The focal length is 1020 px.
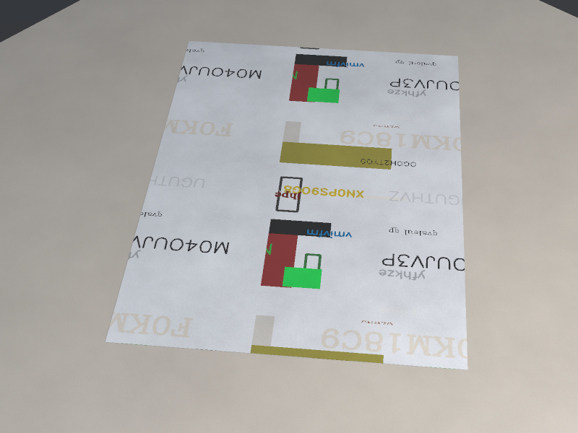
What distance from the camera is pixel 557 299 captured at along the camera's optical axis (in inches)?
24.41

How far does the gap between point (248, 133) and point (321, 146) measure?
0.175 feet

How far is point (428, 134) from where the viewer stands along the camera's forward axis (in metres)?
0.726

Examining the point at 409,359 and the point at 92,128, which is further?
the point at 92,128

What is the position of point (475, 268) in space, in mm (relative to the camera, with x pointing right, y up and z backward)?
(116, -32, -638)

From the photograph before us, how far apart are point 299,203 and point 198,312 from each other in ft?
0.364

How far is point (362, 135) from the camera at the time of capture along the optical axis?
72.5 centimetres

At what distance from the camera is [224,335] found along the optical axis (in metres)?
0.601

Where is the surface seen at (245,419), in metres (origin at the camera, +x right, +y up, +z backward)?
(-0.024, -0.111, -0.561)

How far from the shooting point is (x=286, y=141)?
721 millimetres

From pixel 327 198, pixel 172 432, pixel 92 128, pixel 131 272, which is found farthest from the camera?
pixel 92 128

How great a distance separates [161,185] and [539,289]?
10.08 inches

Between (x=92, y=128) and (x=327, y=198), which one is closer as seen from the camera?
(x=327, y=198)

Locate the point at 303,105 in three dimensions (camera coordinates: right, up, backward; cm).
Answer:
(1.1, 8.2, -74.9)

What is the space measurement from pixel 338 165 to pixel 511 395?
0.209 m

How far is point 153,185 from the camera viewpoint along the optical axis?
0.690m

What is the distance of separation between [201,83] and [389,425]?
323 millimetres

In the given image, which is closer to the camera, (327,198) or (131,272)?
(131,272)

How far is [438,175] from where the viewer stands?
0.696m

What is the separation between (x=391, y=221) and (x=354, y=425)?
0.157 meters

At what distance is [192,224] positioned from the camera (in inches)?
26.15

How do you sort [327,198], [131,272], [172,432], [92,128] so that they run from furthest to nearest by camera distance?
[92,128] > [327,198] > [131,272] > [172,432]

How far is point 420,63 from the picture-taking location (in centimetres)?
78.4
